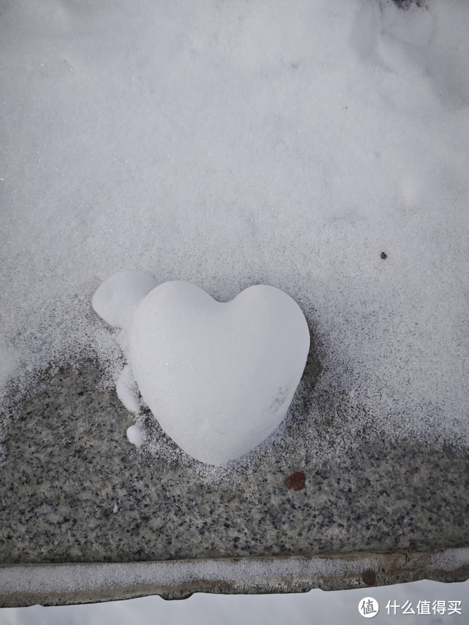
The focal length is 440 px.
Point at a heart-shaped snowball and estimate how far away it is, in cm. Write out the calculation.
Pixel: (218, 365)
Endpoints: (140, 304), (283, 417)
Size in the image = sqrt((283 - 140)^2 + (417 - 304)^2) = 182 px
Actual size ≈ 8.2 cm
Depth = focal length * actual size / size in the image = 440 * 8.2 / 182 = 19.8 cm
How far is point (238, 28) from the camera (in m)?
0.261
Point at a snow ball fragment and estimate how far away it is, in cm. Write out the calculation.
Pixel: (122, 297)
Endpoints: (100, 316), (146, 273)
Size in the image = sqrt((146 - 100)^2 + (316 - 273)^2) = 63 px
Actual size ≈ 3.4 cm
Depth = focal length * actual size / size in the image = 440 * 3.4 / 63 = 23.7 cm
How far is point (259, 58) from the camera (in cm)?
26.2
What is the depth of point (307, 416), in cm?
23.4
